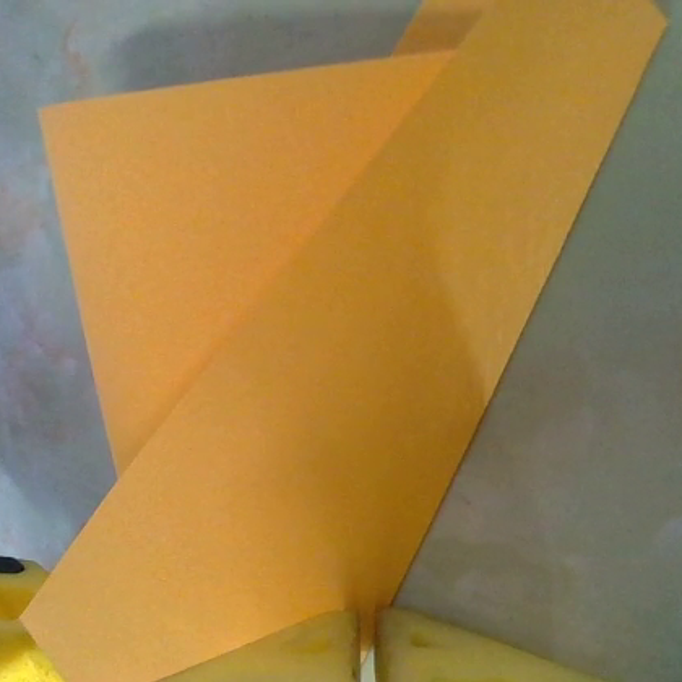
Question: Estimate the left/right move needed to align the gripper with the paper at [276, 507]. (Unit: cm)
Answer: Left by 1.4 centimetres.

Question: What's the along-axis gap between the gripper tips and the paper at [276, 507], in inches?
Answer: 0.3 inches.

